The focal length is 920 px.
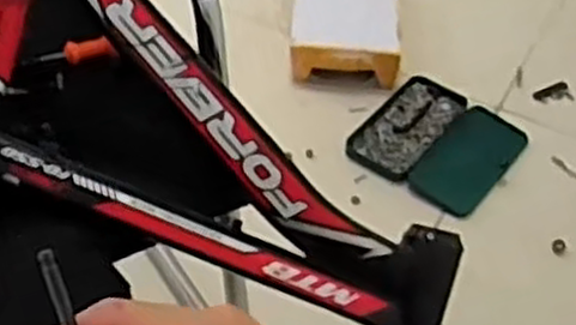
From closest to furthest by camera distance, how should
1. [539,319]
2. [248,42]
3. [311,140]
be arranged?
1. [539,319]
2. [311,140]
3. [248,42]

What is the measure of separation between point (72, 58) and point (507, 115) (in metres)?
0.920

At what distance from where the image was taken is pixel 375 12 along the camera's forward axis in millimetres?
1727

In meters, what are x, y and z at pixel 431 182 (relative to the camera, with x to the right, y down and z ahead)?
(0.233, 0.033, 1.507)

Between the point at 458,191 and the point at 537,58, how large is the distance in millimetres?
400

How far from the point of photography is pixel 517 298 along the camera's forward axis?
4.324 feet

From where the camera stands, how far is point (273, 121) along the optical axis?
1561 mm

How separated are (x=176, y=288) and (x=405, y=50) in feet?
2.301

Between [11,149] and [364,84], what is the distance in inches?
35.90

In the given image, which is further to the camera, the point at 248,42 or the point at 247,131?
the point at 248,42

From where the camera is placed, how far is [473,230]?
1.426m

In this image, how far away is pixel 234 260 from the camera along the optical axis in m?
0.858

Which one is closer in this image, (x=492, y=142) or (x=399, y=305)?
(x=399, y=305)

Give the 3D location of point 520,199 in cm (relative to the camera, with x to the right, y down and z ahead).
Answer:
(37.3, 6.0, 149.5)

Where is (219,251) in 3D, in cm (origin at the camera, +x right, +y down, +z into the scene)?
(-6.4, 8.3, 85.4)

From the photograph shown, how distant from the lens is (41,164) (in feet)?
2.702

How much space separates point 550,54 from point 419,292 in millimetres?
985

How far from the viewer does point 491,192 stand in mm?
1501

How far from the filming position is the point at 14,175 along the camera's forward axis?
819 mm

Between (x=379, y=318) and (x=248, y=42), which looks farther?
(x=248, y=42)

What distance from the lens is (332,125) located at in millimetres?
1564

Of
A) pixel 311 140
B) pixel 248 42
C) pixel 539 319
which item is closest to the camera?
pixel 539 319

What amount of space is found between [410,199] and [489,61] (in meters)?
0.375
